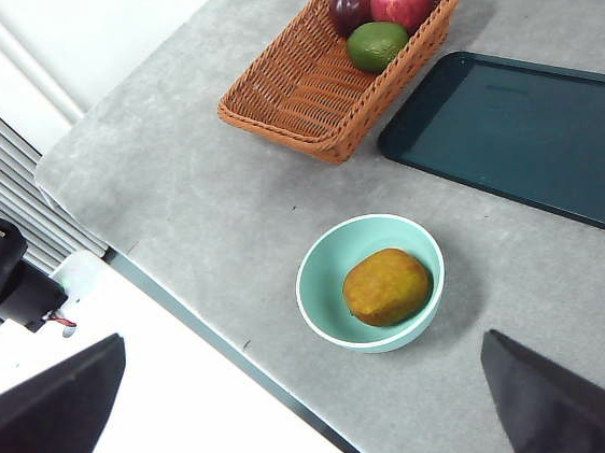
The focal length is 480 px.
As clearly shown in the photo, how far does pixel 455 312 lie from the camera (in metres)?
0.402

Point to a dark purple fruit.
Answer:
[349,5]

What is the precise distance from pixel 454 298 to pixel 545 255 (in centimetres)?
8.0

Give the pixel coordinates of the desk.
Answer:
(221, 211)

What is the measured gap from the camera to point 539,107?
48.0 centimetres

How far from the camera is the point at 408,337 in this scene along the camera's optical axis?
0.356 m

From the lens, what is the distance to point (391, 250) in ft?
1.339

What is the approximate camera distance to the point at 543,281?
389 mm

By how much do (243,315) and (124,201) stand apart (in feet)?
0.904

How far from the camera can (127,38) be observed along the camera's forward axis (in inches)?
58.13

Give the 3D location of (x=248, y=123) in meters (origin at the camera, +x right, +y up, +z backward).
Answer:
(-0.061, 0.116, -0.544)

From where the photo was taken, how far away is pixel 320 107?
1.955 ft

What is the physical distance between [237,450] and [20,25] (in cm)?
131.0

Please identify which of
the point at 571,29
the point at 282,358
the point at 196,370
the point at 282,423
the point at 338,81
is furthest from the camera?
the point at 338,81

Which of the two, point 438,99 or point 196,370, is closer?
point 196,370

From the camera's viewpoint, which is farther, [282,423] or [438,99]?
[438,99]

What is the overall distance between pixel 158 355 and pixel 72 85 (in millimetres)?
1205

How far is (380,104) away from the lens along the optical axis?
0.542m

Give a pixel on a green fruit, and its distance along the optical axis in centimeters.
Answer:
[378, 45], 54.4 centimeters

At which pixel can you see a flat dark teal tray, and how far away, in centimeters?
[521, 135], 47.0 centimeters

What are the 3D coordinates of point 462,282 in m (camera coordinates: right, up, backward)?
(0.136, -0.048, -0.414)
